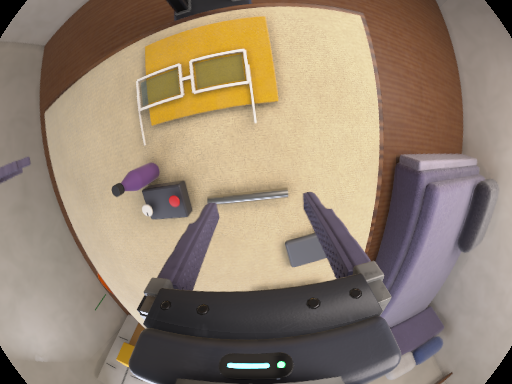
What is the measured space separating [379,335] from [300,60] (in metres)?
0.559

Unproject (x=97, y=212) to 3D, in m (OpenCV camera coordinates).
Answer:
(-0.715, 0.093, 0.587)

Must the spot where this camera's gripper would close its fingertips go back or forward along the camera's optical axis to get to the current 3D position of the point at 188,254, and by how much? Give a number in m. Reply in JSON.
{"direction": "back", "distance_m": 0.071}

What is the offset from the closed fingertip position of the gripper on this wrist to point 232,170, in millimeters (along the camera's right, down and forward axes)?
(-72, -76, 352)

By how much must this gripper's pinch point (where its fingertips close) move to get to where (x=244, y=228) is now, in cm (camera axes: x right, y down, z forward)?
(-4.2, 10.9, 42.2)

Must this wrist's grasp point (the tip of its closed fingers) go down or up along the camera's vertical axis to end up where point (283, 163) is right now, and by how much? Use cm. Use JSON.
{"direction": "up", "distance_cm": 9.5}

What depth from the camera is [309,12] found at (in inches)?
13.11

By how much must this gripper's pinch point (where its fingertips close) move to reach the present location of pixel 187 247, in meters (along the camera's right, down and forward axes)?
(-0.046, 0.021, -0.066)

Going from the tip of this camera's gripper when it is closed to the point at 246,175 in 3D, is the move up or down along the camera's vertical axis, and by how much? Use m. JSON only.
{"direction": "up", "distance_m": 0.061}

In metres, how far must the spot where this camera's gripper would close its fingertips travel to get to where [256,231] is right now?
0.442

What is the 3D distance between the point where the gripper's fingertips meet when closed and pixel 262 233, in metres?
0.447

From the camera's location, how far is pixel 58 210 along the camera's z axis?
55.52 inches

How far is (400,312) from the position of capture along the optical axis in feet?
4.354

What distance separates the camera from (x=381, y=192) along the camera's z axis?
1311mm

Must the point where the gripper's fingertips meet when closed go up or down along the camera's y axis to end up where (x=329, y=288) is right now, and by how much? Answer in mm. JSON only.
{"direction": "down", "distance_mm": 21}

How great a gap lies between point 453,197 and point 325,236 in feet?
5.378

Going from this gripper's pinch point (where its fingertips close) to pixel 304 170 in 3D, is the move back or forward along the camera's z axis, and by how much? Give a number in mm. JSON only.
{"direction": "forward", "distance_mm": 349}

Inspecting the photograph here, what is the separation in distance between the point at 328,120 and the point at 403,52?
5.014ft

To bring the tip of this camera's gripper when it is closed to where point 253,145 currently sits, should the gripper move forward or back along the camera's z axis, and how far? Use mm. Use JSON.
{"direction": "forward", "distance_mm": 326}

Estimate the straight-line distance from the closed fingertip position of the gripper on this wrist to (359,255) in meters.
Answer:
0.105
